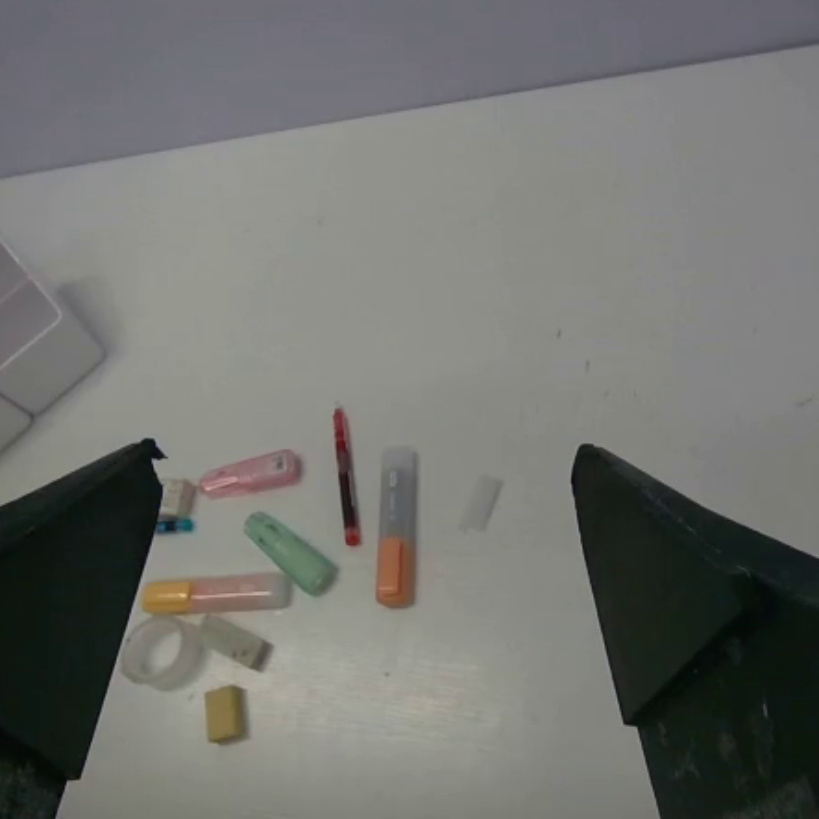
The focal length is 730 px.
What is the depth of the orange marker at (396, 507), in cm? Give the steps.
True size ≈ 12.1 cm
Edges: (395, 607), (398, 446)
Size in the image = √((398 − 395)² + (607 − 446)²) = 161 px
Distance from the camera = focal length × true size ÷ size in the image = 730 × 12.1 ÷ 161 = 54.9 cm
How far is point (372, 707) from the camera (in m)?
0.473
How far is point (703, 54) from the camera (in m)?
0.675
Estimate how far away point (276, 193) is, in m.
0.760
